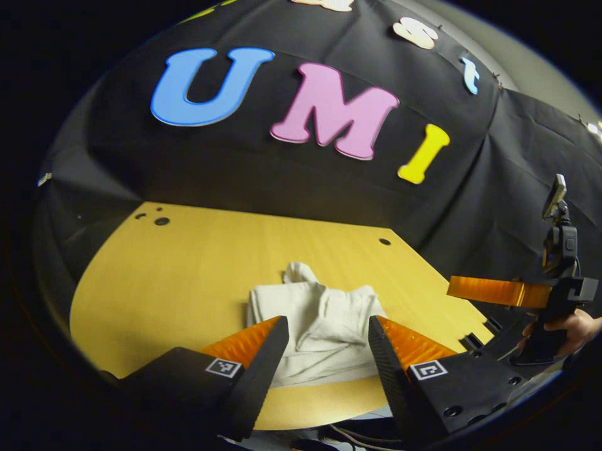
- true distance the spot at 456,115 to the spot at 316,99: 48.9 centimetres
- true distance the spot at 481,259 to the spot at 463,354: 108.6 centimetres
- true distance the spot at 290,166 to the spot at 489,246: 103.5 centimetres
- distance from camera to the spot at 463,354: 4.9 centimetres
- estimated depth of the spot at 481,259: 70.8 centimetres
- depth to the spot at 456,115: 43.4 centimetres
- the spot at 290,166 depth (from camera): 58.1 centimetres
